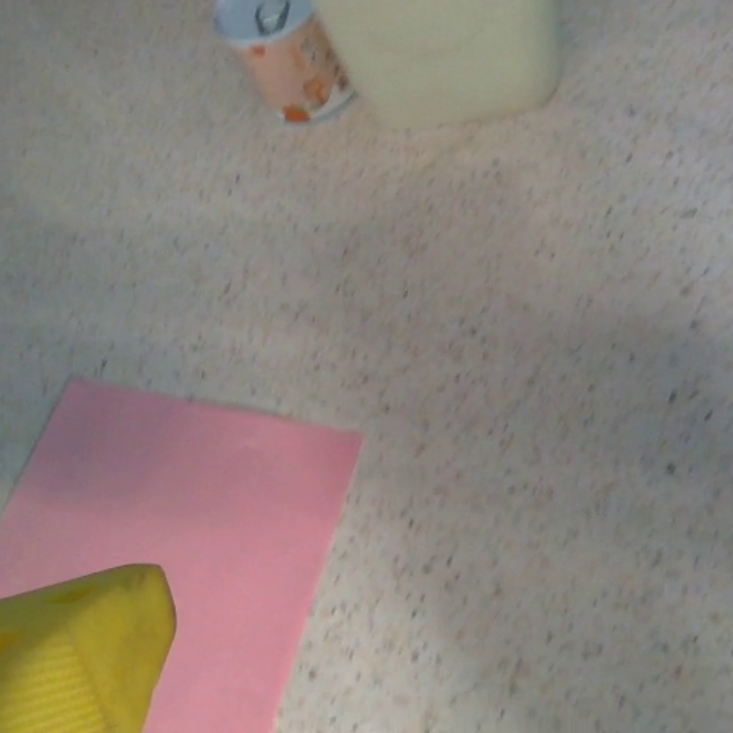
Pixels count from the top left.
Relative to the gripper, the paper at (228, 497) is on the left.
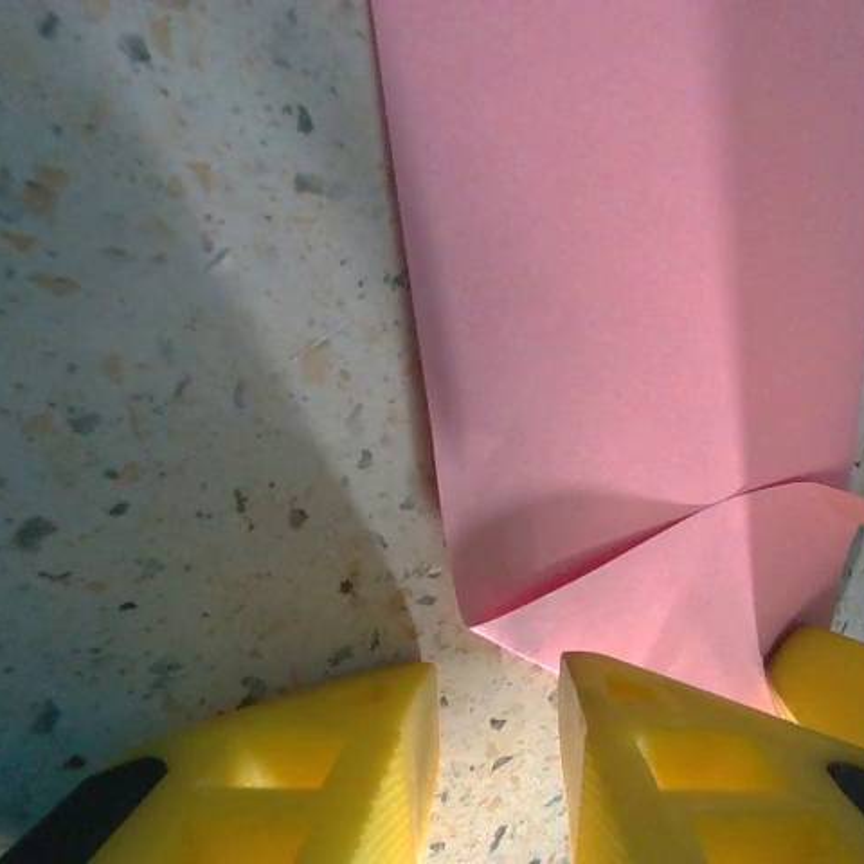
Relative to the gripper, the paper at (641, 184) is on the right.
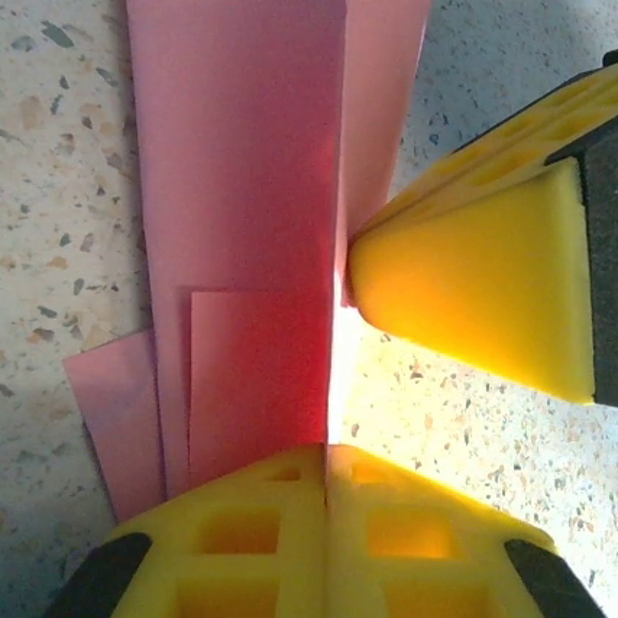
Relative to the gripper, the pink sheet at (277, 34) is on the left.
